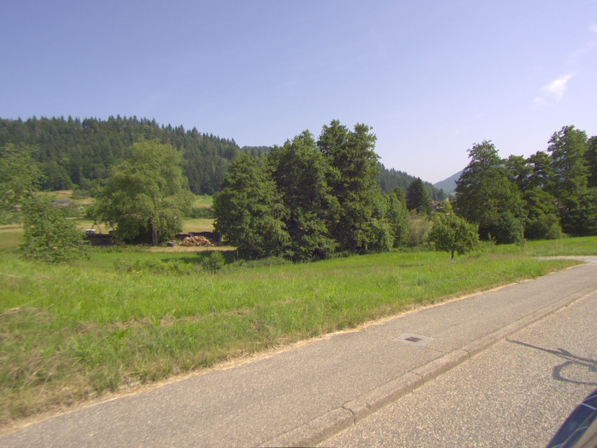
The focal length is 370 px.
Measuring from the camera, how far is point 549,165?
237 ft

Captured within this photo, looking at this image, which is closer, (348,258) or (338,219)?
(348,258)

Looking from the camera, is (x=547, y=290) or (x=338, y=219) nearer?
(x=547, y=290)

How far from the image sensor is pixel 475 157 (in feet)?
213

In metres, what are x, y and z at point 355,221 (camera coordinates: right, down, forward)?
(8.52, -0.28, 56.00)

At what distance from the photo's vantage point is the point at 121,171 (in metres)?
64.7

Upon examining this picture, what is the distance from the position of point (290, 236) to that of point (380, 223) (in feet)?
46.9

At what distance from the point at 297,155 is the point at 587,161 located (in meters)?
66.4

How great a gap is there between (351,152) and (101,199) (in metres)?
47.9

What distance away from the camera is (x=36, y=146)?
115 ft

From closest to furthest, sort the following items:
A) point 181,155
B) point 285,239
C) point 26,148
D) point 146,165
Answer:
point 26,148 → point 285,239 → point 146,165 → point 181,155

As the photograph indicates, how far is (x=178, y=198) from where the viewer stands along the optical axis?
68730 mm

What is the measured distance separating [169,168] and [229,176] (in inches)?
995

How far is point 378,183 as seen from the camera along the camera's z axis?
185 feet

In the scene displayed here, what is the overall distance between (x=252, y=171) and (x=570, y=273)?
41.1 metres

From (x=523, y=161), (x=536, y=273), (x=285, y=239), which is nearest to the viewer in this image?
(x=536, y=273)

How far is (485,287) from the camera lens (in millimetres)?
8018

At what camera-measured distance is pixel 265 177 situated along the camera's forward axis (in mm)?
51398

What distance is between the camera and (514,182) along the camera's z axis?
72.7 m

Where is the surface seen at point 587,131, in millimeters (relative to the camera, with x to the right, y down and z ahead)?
(58538, -17984, 75547)

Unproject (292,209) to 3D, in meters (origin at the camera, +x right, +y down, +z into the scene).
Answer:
(-0.85, -1.99, 52.11)

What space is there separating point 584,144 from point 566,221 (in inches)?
591

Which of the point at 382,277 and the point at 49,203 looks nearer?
the point at 382,277
